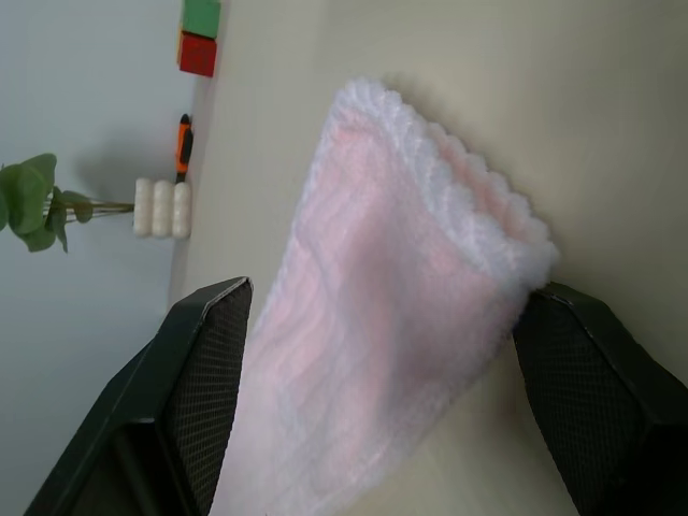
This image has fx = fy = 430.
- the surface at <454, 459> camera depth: 9.8 cm
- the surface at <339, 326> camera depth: 14.3 cm
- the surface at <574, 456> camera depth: 7.0 cm
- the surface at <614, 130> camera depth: 7.6 cm
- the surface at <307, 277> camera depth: 17.5 cm
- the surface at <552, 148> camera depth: 8.4 cm
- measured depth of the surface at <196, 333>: 6.7 cm
